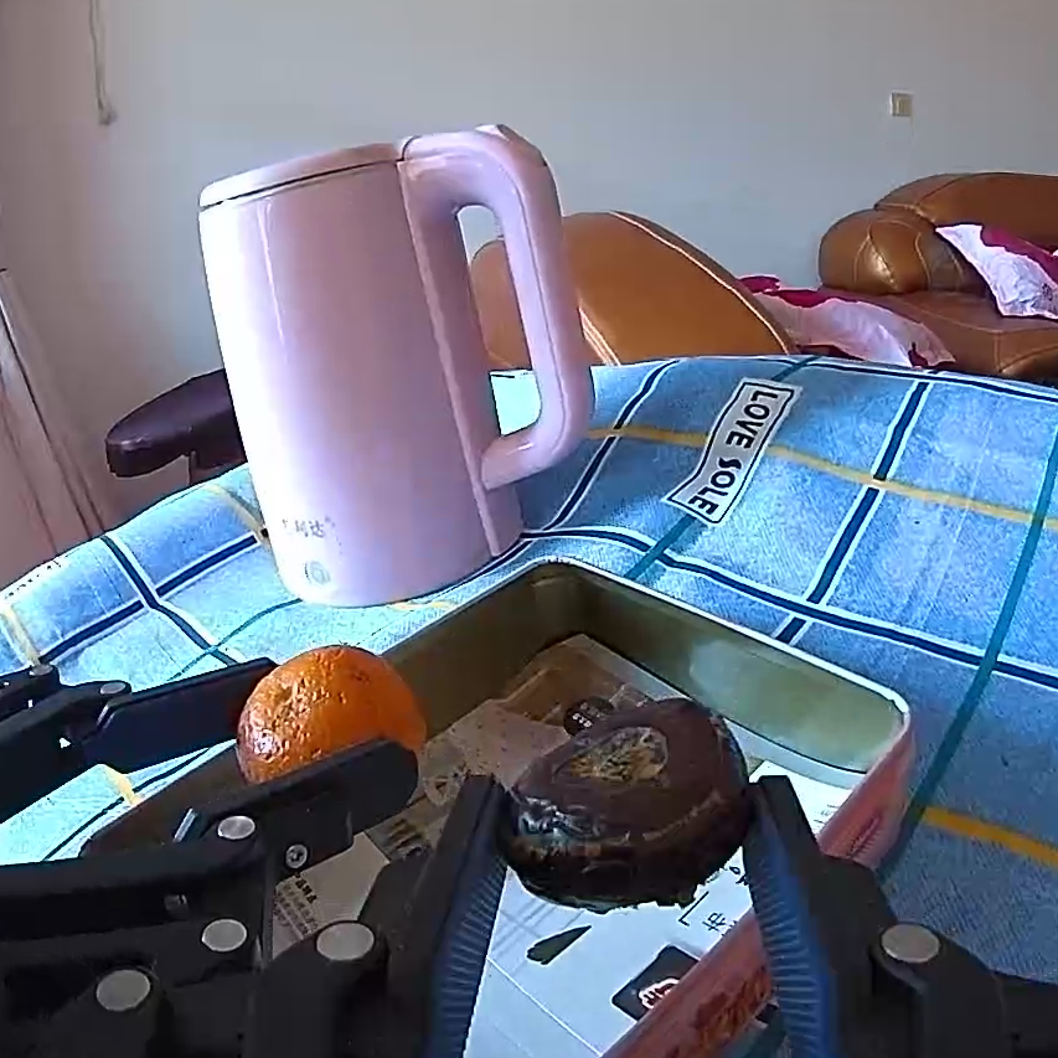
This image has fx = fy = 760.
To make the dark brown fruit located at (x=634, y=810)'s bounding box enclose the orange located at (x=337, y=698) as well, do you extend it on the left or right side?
Left

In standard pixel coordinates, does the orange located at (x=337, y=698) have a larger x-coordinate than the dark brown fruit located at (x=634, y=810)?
No

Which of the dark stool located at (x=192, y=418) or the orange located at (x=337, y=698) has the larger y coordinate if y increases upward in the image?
The dark stool

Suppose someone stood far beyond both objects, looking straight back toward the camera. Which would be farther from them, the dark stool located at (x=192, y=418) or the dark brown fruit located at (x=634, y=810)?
The dark brown fruit

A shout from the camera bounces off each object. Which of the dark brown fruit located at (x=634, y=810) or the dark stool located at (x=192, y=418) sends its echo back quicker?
The dark brown fruit

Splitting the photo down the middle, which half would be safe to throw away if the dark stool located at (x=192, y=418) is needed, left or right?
Right

